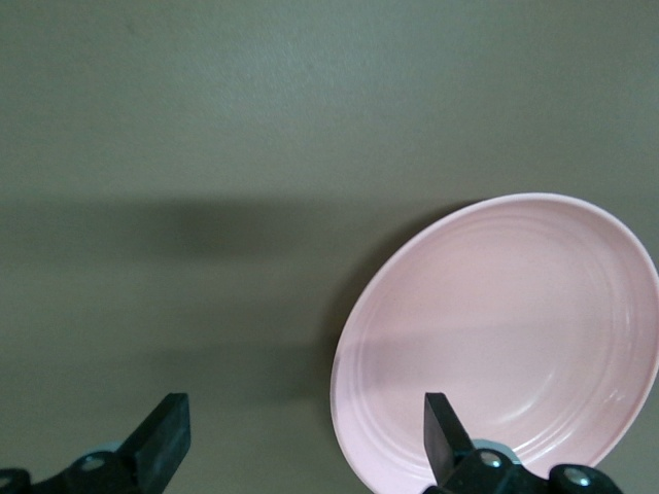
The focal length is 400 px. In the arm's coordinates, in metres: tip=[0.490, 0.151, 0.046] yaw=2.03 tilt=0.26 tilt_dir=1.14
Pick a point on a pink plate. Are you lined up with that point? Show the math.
Pink plate: pixel (505, 340)
Spot straight below the gripper: (296, 339)
Offset right in the picture ≈ 0.123 m
Offset up in the picture ≈ -0.014 m
Picture right, in the arm's axes = (cos(yaw), sin(yaw)) = (cos(2.03), sin(2.03)) = (-0.443, 0.896)
Picture up, in the arm's axes = (-sin(yaw), cos(yaw)) = (-0.896, -0.443)
Move = offset right * picture right + offset up * picture up = 0.123 * (-0.443, 0.896) + (-0.014) * (-0.896, -0.443) = (-0.042, 0.116) m
Target = tip + move = (0.490, 0.151) + (-0.042, 0.116) = (0.448, 0.267) m
Length of the move = sqrt((-0.042)^2 + 0.116^2) = 0.123 m
Lined up (within 0.02 m)? 0.123 >= 0.02, so no
